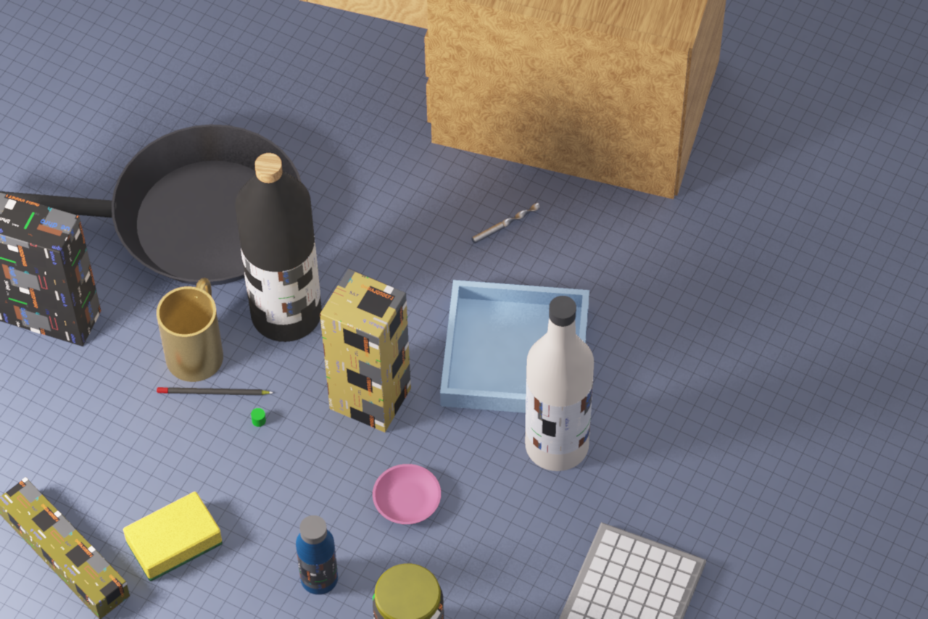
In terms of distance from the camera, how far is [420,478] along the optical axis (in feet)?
10.283

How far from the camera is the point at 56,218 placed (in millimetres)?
3097

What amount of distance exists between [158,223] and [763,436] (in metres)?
0.805

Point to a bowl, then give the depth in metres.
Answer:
(407, 493), 3.126 metres

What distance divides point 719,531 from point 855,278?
0.399 metres

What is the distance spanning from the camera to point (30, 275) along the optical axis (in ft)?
10.307

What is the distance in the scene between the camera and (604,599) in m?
3.035

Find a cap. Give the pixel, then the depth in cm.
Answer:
(258, 417), 317.0 cm

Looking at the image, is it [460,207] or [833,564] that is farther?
[460,207]

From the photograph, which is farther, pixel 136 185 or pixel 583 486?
pixel 136 185

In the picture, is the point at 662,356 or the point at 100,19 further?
the point at 100,19

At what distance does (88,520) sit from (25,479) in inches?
3.47

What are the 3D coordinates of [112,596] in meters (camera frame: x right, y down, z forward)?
(-0.402, 0.328, 3.029)

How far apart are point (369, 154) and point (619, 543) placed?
2.119 feet

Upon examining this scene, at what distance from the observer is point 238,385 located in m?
3.214

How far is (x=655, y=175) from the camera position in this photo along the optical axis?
3.326 metres

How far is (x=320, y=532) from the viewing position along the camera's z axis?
2963 mm

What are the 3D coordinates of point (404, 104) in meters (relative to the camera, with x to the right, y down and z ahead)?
(-0.077, -0.267, 3.442)

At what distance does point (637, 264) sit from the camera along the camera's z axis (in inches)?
130.07
